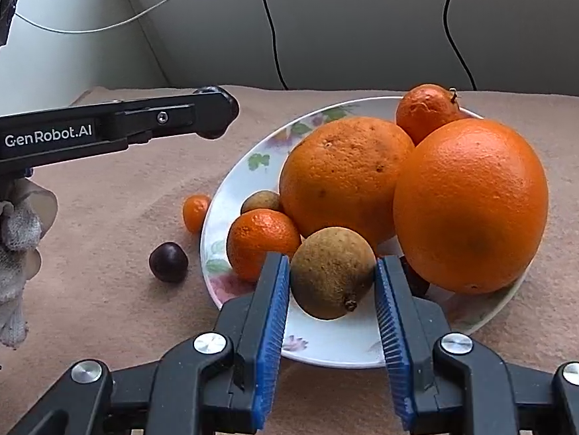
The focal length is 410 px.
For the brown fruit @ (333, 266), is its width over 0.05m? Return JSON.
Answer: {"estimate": false}
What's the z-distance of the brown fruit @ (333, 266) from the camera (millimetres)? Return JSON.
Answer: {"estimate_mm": 116}
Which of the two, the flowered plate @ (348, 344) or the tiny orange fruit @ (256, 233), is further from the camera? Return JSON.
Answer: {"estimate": "tiny orange fruit"}
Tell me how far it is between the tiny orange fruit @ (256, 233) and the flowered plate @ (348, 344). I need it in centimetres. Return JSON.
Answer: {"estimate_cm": 6.5}
